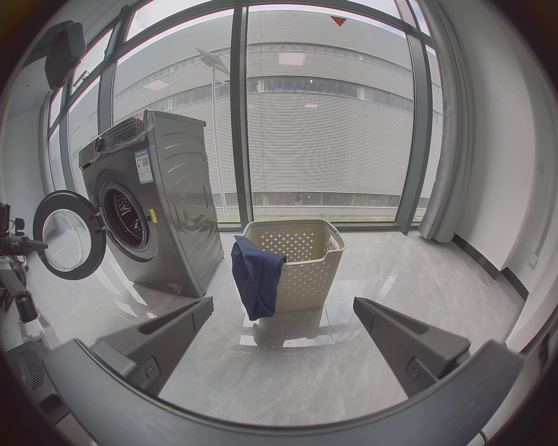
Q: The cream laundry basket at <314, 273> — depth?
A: 52.2 centimetres
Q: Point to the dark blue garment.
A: <256, 278>
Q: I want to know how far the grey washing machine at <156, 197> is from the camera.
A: 41.5 centimetres
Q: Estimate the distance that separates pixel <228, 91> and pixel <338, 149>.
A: 92.8 centimetres
